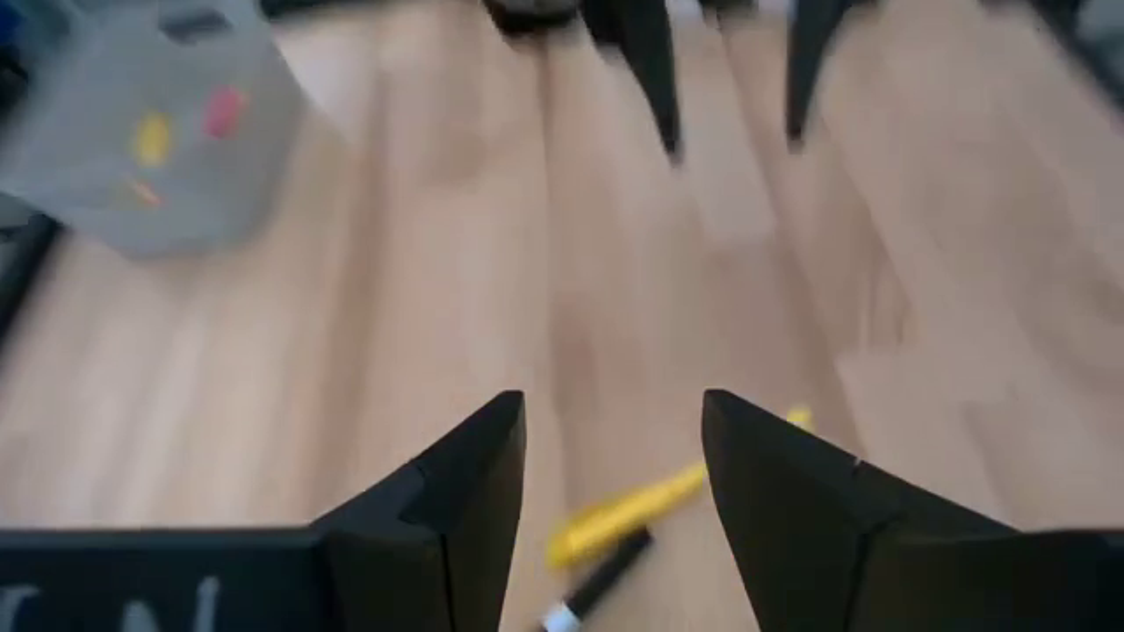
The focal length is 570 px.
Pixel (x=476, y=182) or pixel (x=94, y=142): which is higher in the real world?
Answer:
Pixel (x=94, y=142).
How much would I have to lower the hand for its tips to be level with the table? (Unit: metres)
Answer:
Roughly 0.168 meters.
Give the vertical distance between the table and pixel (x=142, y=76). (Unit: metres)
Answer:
Roughly 0.041 meters.
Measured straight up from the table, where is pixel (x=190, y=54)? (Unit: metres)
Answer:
Roughly 0.042 meters.
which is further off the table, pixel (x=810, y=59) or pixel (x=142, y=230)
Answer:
Pixel (x=810, y=59).
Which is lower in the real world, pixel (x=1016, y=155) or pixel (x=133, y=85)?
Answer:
Pixel (x=1016, y=155).
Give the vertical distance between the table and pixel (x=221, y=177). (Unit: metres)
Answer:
Roughly 0.046 meters.
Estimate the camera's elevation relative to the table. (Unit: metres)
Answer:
Roughly 0.272 meters.
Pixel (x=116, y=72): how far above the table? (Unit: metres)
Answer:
Roughly 0.056 meters.
